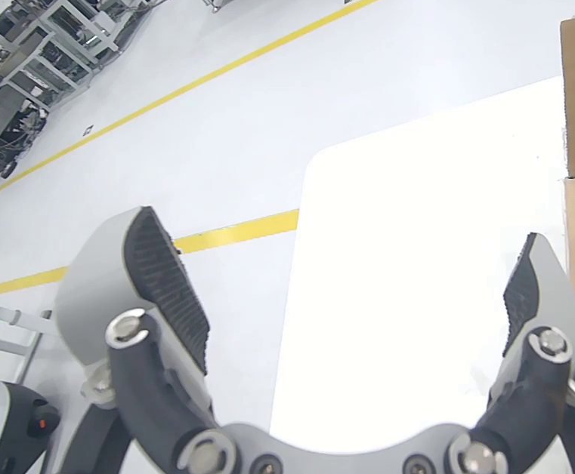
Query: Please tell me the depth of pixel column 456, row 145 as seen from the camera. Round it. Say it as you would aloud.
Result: Twenty inches
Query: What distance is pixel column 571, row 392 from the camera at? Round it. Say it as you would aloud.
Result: Three inches
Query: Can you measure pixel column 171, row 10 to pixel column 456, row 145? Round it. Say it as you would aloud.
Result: One hundred eighty-one inches
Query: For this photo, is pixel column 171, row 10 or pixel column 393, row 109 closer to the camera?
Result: Pixel column 393, row 109
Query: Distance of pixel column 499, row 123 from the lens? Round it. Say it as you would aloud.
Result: Nineteen inches
